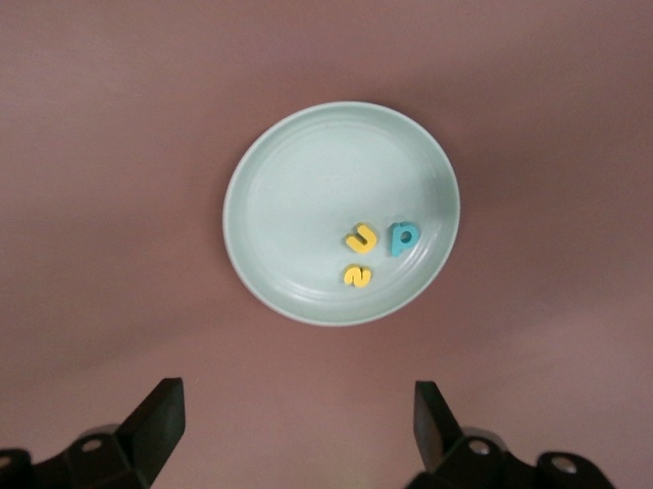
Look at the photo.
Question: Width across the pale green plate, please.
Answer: Best guess: 195 millimetres.

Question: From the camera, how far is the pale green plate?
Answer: The camera is 329 millimetres from the pale green plate.

